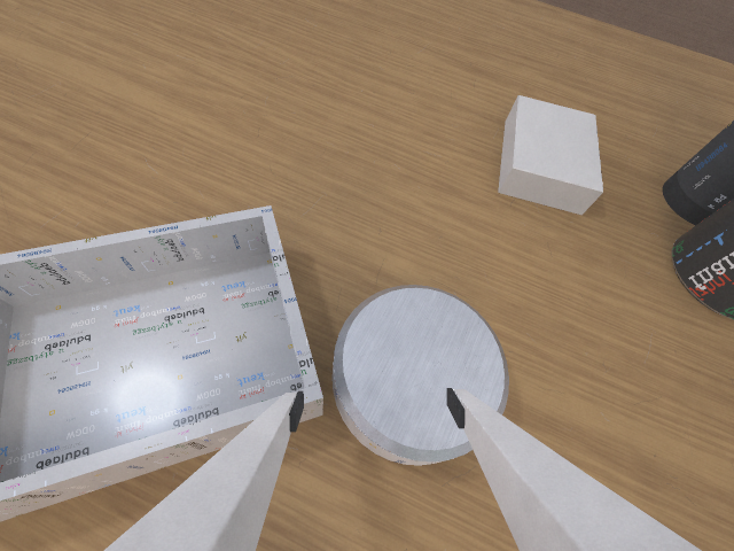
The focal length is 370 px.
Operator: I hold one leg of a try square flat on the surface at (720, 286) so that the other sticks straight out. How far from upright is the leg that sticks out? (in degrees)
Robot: 90 deg.
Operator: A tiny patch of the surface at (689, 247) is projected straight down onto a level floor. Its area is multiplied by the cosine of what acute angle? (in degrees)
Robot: 89 deg.
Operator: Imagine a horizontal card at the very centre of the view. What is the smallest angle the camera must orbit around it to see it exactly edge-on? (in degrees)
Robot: 59 deg.
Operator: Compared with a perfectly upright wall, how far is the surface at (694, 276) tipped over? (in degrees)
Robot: 0 deg.
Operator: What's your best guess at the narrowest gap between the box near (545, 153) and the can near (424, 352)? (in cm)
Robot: 12 cm.
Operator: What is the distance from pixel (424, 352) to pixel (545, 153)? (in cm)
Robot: 19 cm.
